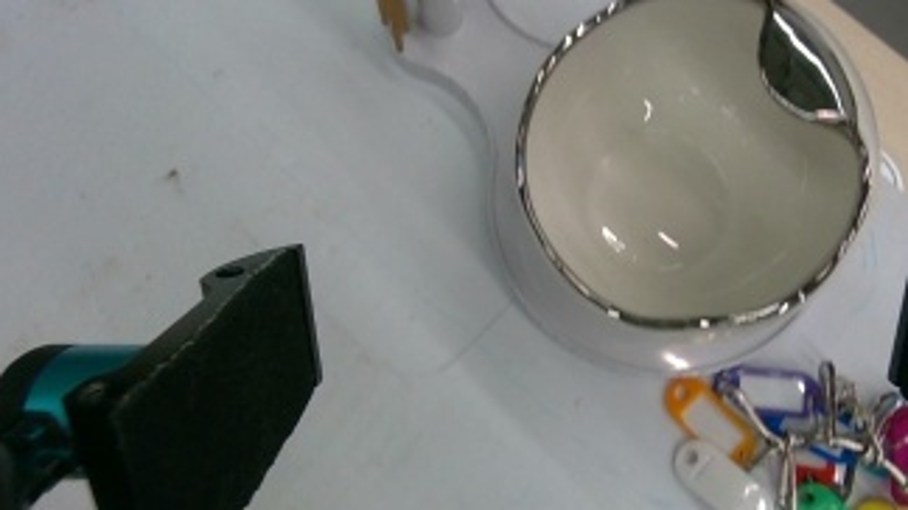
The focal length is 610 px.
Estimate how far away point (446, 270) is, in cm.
29.5
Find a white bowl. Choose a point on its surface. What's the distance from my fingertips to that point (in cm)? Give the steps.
Where the fingertips would meet: at (586, 278), depth ≈ 11.2 cm
White bowl: at (688, 172), depth ≈ 28.9 cm
Ahead = object depth - fingertip depth = 28.9 - 11.2 = 17.7 cm
Right of the fingertips ≈ 6.2 cm
Down from the fingertips ≈ -4.0 cm
Total distance = √(ahead² + right² + down²) = √(17.7² + 6.2² + (-4.0)²) = 19.2 cm
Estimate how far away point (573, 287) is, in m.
0.226
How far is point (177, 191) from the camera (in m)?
0.298
